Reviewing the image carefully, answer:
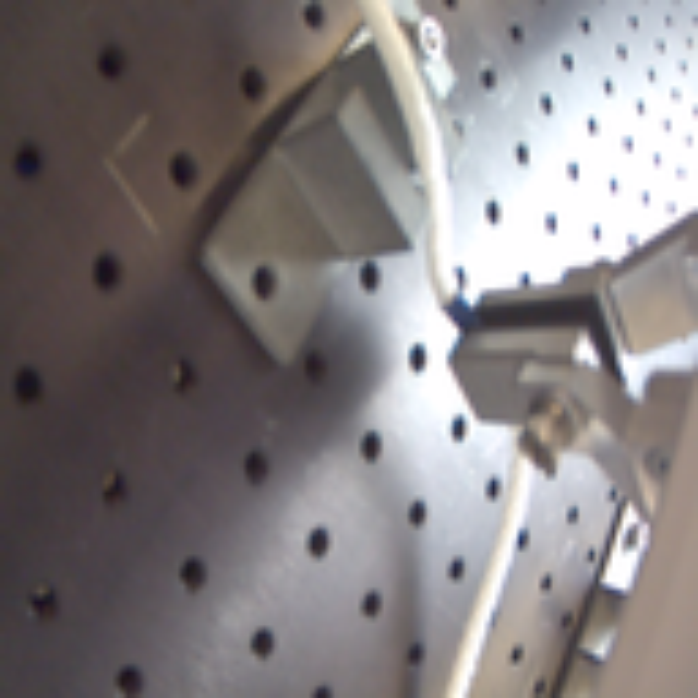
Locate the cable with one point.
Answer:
[417, 139]

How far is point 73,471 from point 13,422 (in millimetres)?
15

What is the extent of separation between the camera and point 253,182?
0.415 ft

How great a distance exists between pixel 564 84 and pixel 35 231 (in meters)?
0.192

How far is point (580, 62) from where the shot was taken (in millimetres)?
216

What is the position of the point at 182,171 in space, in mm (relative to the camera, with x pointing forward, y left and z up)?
(131, 41, 33)

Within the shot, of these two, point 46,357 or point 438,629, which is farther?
point 438,629

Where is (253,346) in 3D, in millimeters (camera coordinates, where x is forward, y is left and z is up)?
(132, 23, 1)

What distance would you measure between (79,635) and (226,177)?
3.27 inches

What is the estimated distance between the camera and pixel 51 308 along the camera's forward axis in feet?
0.340

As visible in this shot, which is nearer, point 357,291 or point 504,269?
point 357,291

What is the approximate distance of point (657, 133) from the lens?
0.264 meters

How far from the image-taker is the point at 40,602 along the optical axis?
0.107m

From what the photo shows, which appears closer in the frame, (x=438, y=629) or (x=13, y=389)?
(x=13, y=389)

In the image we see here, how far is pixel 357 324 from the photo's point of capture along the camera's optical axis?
14.9cm

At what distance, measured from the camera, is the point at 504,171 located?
0.185m

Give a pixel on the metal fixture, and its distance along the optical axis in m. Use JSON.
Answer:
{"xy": [313, 204], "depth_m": 0.135}

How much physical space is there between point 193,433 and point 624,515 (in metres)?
0.203

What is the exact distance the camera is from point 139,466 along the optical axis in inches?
4.55
